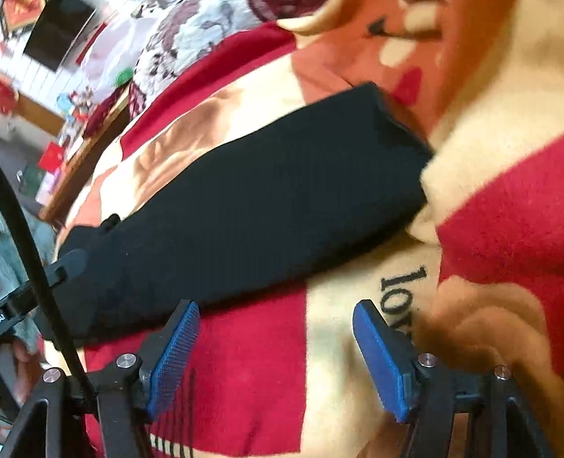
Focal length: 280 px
Q1. whats closer to the camera the surface at (292, 186) or the surface at (81, 133)
A1. surface at (292, 186)

Q2. Using depth, how far is the surface at (334, 127) from the surface at (292, 186), in mm? Just the number.
A2. 47

Q3. Measure how far the surface at (396, 212) and the surface at (377, 406) are from each other. I need it in mm. Just the number.
A3. 93

Q4. Is the surface at (372, 152) nearer the camera than the surface at (334, 127), or is it the reverse?
A4. surface at (372, 152)

Q5. Is it the case that the surface at (377, 406) is closer to the camera than the surface at (96, 357)? Write 1 for yes and 0 for no.
A5. 1

Q6. what depth is the surface at (396, 212) at
I need it in mm. Just the number.
A6. 119

